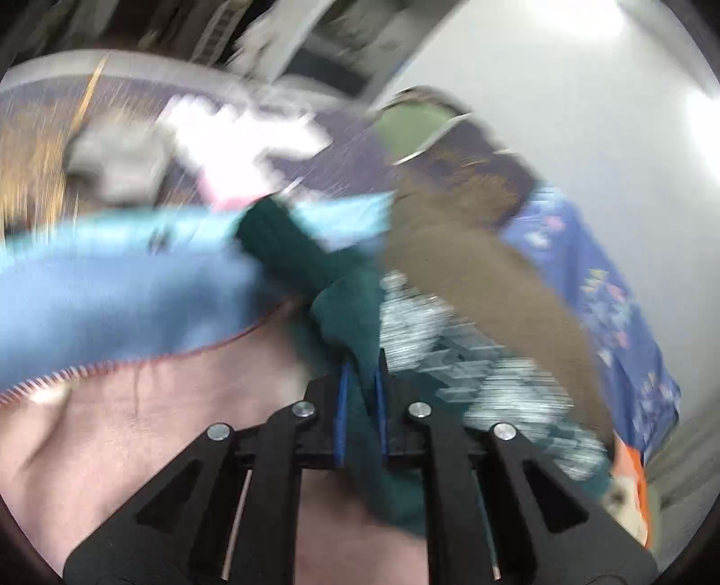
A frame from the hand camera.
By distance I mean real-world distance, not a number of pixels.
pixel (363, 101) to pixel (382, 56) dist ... 0.81 meters
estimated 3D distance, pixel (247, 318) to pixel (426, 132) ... 1.18 meters
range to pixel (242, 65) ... 1.85 meters
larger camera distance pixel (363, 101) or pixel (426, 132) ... pixel (363, 101)
